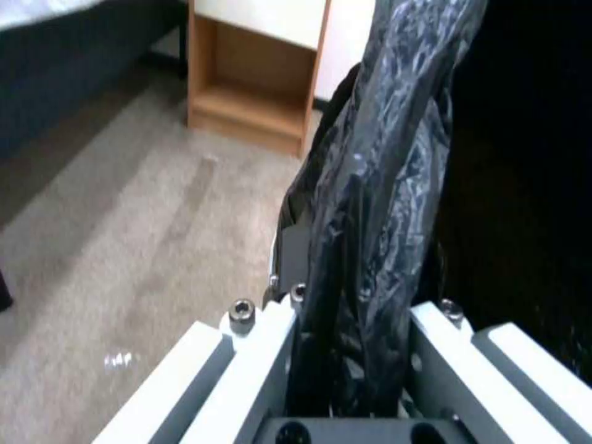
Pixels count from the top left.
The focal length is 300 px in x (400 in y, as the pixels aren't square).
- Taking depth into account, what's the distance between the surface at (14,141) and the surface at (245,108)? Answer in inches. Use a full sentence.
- A string stretched from the surface at (14,141) to the surface at (245,108) would measure 26.7 in.
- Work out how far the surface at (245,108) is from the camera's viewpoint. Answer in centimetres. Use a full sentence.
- The range from the camera to the surface at (245,108) is 102.8 cm.
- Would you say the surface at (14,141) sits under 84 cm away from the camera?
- yes
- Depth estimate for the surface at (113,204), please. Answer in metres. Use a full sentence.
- From the lens, the surface at (113,204) is about 0.684 m away.
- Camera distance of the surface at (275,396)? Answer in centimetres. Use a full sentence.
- Seen from the camera, the surface at (275,396) lies at a depth of 7.8 cm.
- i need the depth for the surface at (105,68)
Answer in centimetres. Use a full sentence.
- The z-distance from the camera to the surface at (105,68) is 61.1 cm.
